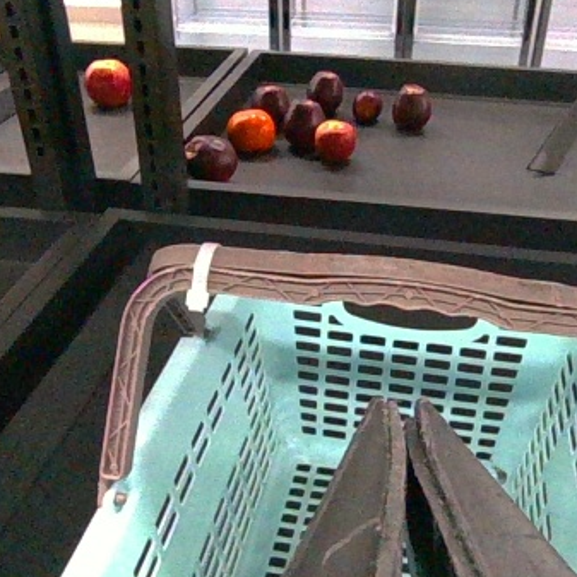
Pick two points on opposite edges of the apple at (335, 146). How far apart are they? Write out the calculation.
Real size ≈ 7.5 cm
Endpoints: (335, 120), (335, 163)
Apparent size = 163 − 120 = 43 px
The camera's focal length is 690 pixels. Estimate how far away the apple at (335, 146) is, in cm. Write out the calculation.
Distance from the camera = focal length × real size / apparent size = 690 × 7.5 / 43 = 120.3 cm
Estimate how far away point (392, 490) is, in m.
0.076
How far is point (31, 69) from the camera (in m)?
0.808
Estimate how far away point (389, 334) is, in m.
0.561
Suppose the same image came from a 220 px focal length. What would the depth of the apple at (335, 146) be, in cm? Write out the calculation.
Distance from the camera = focal length × real size / apparent size = 220 × 7.5 / 43 = 38.4 cm
